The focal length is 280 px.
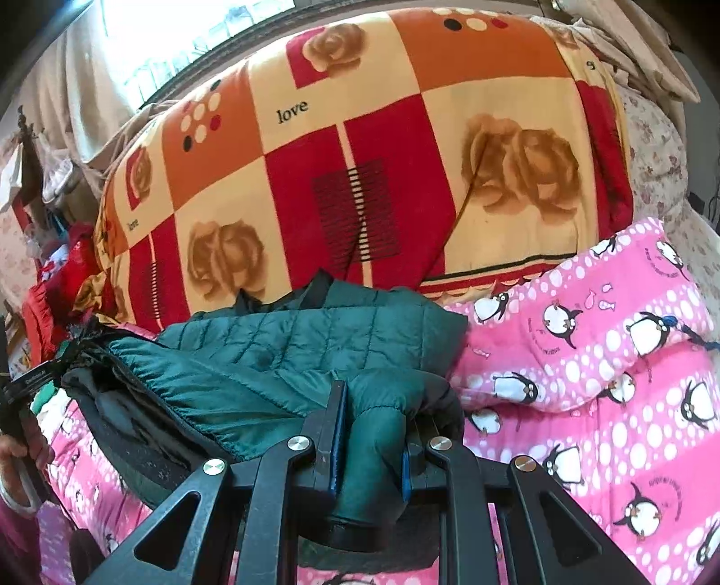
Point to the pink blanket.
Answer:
[607,360]

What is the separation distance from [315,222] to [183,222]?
11.96 inches

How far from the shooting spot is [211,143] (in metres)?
0.37

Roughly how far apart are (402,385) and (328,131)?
15.01 inches

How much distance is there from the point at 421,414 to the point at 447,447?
2.9 centimetres

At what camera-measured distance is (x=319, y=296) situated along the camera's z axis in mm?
372

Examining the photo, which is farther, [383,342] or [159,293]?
[159,293]

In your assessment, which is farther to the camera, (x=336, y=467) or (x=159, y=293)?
(x=159, y=293)

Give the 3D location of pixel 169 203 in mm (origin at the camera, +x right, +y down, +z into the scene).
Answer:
(-408, -244, 446)

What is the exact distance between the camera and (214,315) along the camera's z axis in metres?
0.44

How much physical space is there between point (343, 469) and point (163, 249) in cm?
64.1

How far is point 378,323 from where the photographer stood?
29.1 cm

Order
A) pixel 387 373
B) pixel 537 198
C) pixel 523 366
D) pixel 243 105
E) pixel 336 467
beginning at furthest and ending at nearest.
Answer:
1. pixel 243 105
2. pixel 537 198
3. pixel 523 366
4. pixel 387 373
5. pixel 336 467

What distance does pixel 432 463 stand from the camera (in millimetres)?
75

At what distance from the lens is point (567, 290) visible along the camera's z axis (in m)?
0.26

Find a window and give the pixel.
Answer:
[149, 49]

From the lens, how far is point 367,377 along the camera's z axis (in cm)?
11.2

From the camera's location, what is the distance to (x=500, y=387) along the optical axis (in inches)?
10.21

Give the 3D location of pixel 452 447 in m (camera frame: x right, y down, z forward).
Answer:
(0.028, 0.040, 0.076)
